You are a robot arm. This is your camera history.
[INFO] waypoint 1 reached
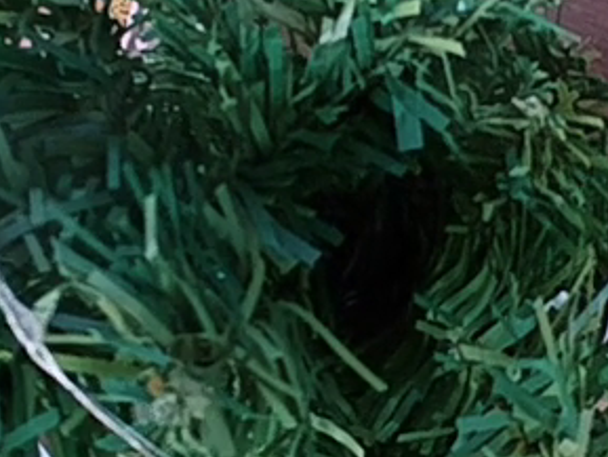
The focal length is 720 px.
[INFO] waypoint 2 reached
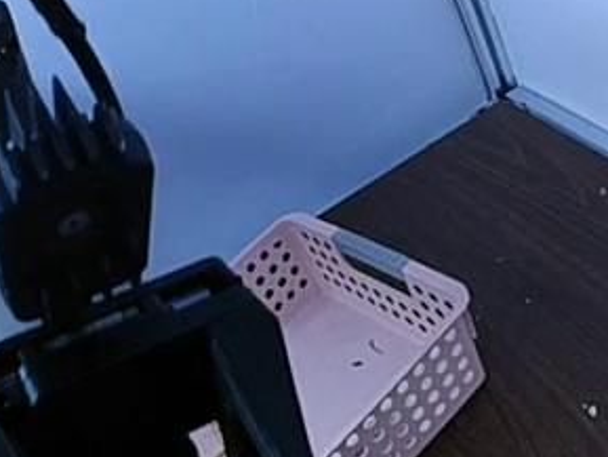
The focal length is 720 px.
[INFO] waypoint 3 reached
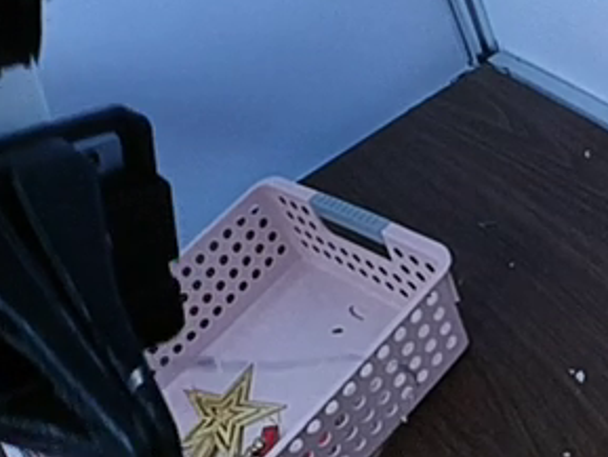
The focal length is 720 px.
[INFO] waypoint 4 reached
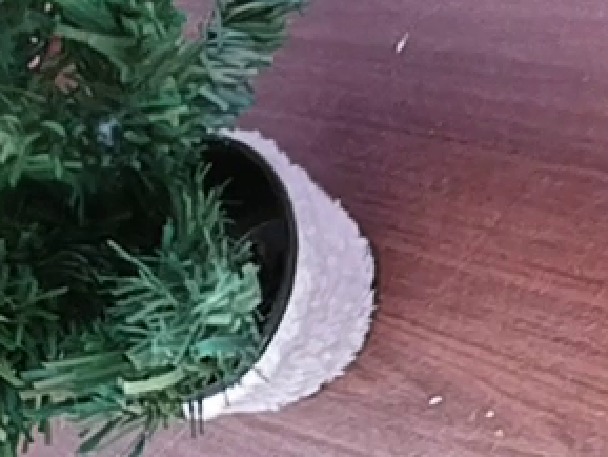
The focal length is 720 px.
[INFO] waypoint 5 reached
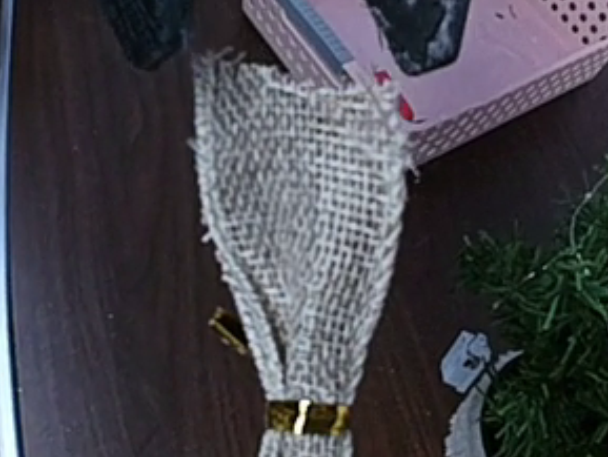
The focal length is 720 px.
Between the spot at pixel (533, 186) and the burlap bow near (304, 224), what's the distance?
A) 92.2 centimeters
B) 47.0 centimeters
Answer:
B) 47.0 centimeters
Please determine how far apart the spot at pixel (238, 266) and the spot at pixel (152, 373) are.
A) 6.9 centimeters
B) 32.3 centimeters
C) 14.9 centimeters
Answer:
B) 32.3 centimeters
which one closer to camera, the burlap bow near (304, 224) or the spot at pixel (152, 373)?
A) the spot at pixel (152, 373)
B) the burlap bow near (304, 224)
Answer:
B) the burlap bow near (304, 224)
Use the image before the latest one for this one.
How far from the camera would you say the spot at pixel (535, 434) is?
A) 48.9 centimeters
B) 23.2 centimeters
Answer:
B) 23.2 centimeters
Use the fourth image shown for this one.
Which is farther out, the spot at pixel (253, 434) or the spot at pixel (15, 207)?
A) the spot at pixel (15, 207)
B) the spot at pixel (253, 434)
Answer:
B) the spot at pixel (253, 434)
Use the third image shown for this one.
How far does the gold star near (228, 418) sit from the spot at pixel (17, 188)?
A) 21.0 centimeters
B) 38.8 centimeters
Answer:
B) 38.8 centimeters
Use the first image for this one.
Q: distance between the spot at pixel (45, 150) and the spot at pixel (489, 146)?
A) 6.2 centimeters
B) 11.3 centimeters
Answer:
A) 6.2 centimeters
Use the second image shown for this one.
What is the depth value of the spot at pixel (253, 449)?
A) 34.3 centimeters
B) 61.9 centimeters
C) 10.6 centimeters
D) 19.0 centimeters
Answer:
D) 19.0 centimeters
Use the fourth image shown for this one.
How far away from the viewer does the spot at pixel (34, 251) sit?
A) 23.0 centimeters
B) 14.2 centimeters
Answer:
B) 14.2 centimeters
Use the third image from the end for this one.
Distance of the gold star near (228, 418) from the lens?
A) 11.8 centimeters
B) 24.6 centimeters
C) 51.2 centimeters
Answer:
C) 51.2 centimeters
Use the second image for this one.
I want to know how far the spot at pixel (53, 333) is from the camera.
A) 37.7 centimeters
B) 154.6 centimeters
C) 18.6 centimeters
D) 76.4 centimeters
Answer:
C) 18.6 centimeters
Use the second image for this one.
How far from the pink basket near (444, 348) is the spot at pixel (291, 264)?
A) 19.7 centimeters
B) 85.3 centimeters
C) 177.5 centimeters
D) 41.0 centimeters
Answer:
A) 19.7 centimeters
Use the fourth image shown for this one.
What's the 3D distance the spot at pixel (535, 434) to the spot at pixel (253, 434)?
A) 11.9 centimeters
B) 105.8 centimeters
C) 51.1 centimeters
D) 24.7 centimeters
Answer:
A) 11.9 centimeters
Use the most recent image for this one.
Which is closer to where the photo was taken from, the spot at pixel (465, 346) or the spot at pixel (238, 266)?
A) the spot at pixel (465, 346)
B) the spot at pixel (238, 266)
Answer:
B) the spot at pixel (238, 266)
